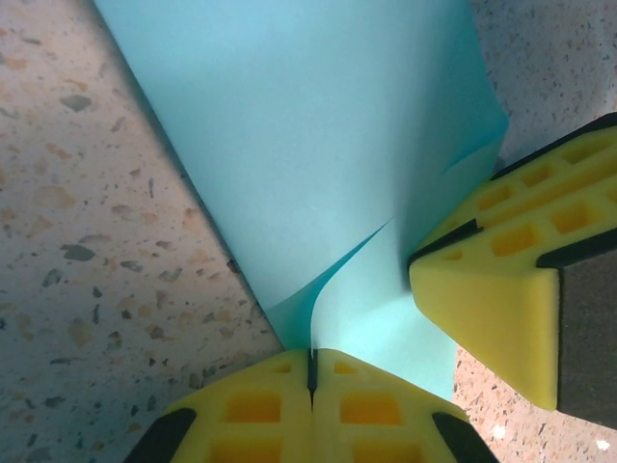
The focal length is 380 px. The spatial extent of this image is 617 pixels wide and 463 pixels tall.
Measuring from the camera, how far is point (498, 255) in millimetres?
86

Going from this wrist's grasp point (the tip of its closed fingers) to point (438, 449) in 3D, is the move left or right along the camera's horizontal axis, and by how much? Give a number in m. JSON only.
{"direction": "right", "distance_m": 0.017}

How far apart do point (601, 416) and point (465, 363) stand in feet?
0.171

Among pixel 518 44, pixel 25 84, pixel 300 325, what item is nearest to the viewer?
pixel 25 84

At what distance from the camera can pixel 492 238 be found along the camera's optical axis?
0.284 ft

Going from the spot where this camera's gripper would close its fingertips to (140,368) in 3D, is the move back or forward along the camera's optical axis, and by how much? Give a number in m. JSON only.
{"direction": "back", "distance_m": 0.018}

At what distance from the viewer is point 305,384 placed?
0.071 meters

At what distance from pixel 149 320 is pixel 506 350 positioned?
0.075 m

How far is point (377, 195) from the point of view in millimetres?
97

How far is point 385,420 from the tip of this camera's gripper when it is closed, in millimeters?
26

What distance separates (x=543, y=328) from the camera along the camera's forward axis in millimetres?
71

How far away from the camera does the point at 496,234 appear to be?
0.284ft

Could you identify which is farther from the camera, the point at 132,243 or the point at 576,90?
the point at 576,90

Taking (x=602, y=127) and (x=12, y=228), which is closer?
(x=12, y=228)

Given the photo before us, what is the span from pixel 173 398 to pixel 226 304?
0.074 feet

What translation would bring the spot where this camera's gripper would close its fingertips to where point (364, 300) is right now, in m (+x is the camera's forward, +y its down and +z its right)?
(0.006, -0.016, 0.014)

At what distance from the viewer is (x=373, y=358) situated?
0.340ft

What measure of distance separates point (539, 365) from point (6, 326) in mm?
99

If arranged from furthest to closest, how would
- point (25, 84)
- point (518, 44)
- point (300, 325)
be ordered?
point (518, 44), point (300, 325), point (25, 84)

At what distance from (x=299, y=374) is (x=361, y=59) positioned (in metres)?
0.073

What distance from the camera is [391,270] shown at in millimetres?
103

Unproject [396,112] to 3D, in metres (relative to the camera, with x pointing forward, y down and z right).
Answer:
(0.097, -0.031, 0.023)

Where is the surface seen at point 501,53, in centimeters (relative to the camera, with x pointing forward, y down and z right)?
(11.8, -5.6, 6.1)

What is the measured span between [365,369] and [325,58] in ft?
0.226

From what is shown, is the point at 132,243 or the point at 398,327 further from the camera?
the point at 398,327

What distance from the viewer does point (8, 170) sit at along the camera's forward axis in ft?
0.201

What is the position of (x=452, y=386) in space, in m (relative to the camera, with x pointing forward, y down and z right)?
(0.123, 0.051, 0.048)
